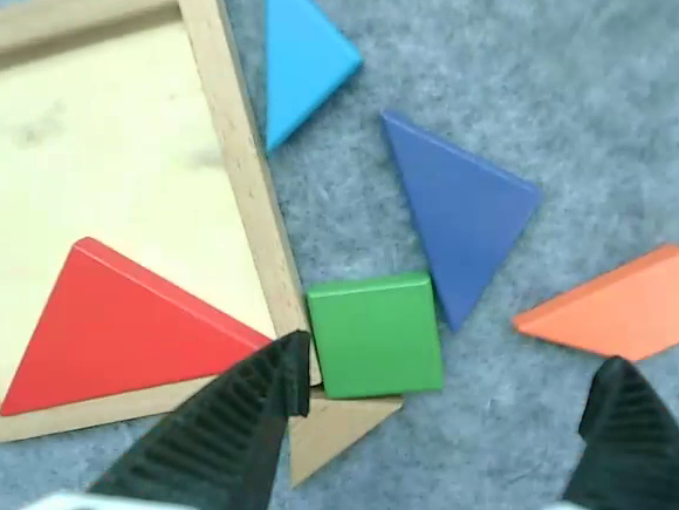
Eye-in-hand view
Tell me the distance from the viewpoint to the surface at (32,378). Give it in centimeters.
17.1 centimeters
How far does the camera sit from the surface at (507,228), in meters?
0.144 meters
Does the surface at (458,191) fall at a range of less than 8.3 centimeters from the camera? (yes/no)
no
